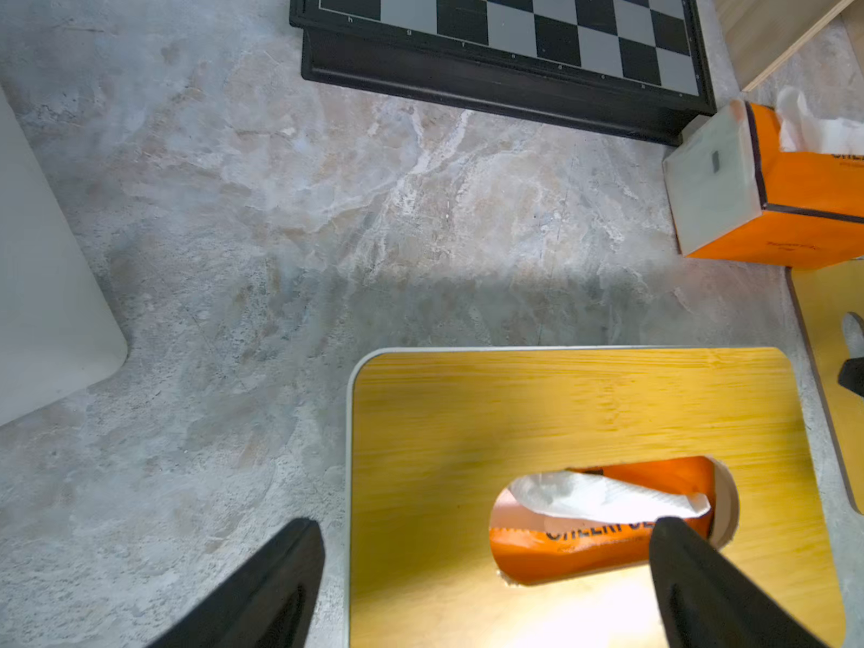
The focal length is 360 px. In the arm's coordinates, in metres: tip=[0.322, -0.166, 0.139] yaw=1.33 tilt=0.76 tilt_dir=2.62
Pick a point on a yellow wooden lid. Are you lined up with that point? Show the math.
Yellow wooden lid: at (563, 408)
Going straight down, the gripper lands at: (455, 502)
Offset right in the image ≈ 0.047 m
Offset up in the image ≈ 0.033 m
Image right, in the arm's axes = (cos(yaw), sin(yaw)) = (cos(1.33), sin(1.33)) = (0.238, 0.971)
Image up, in the arm's axes = (-sin(yaw), cos(yaw)) = (-0.971, 0.238)
Move = offset right · image right + offset up · image up = 0.047 · (0.238, 0.971) + 0.033 · (-0.971, 0.238) = (-0.021, 0.053) m
New position = tip + move = (0.322, -0.166) + (-0.021, 0.053) = (0.301, -0.113) m
Length of the move = √((-0.021)² + 0.053²) = 0.057 m
Lined up (within 0.02 m)? 0.057 ≥ 0.02, so no
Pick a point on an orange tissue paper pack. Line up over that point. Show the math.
Orange tissue paper pack: at (569, 552)
Going straight down, the gripper lands at: (455, 502)
Offset right in the image ≈ 0.048 m
Offset up in the image ≈ -0.021 m
Image right, in the arm's axes = (cos(yaw), sin(yaw)) = (cos(1.33), sin(1.33)) = (0.238, 0.971)
Image up, in the arm's axes = (-sin(yaw), cos(yaw)) = (-0.971, 0.238)
Move = offset right · image right + offset up · image up = 0.048 · (0.238, 0.971) + (-0.021) · (-0.971, 0.238) = (0.032, 0.042) m
New position = tip + move = (0.322, -0.166) + (0.032, 0.042) = (0.354, -0.124) m
Length of the move = √(0.032² + 0.042²) = 0.053 m
Lined up before moving (within 0.02 m)? 0.053 ≥ 0.02, so no
